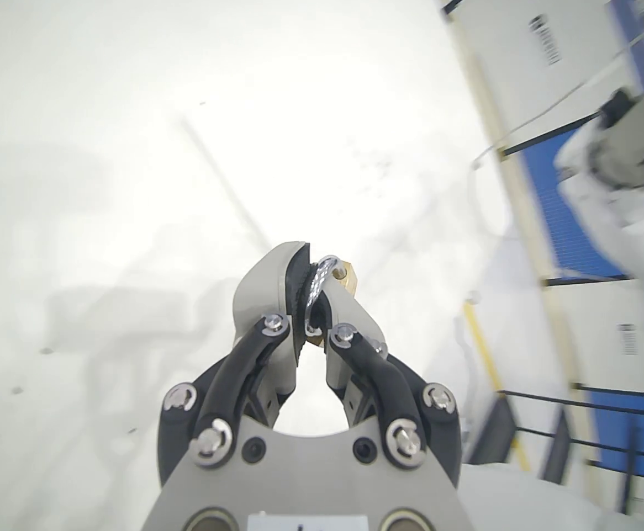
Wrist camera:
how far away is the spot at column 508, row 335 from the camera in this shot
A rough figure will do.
2180 millimetres or so.

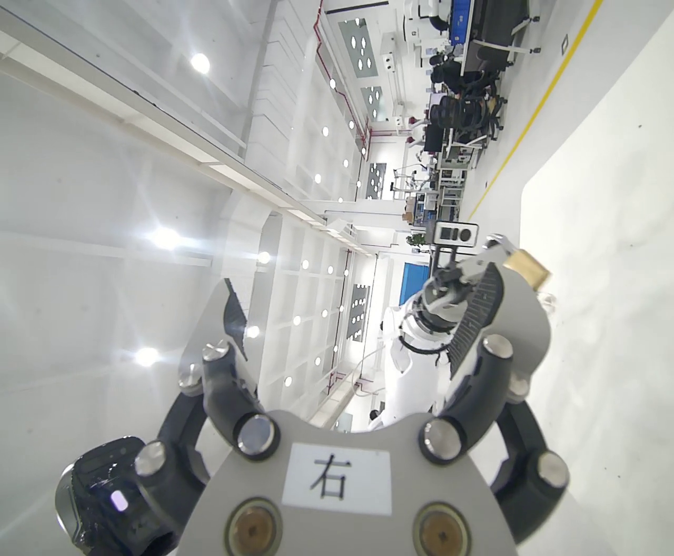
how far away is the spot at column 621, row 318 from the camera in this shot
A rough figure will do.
292 millimetres or so.

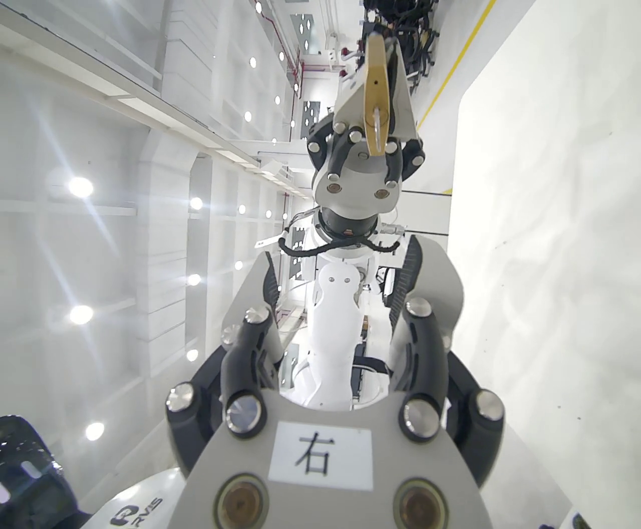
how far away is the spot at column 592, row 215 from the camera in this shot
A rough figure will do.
219 millimetres or so.

